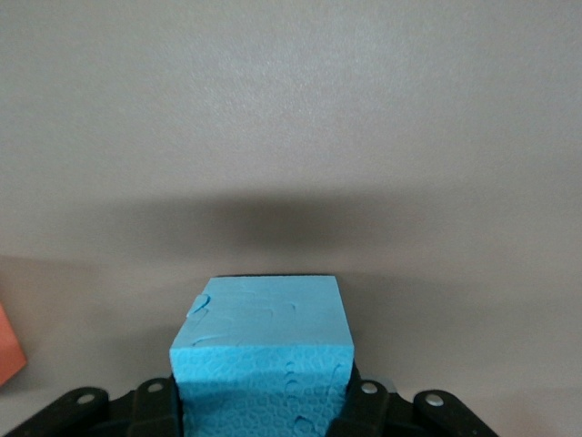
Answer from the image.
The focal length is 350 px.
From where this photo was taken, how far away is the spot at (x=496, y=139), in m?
Approximately 0.164 meters.
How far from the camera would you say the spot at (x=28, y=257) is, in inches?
The spot at (x=28, y=257) sits about 6.7 inches away.
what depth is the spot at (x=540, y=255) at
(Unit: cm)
It's 17.7 centimeters away.
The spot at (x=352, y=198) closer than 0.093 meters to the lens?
no
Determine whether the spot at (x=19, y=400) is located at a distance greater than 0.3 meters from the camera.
no
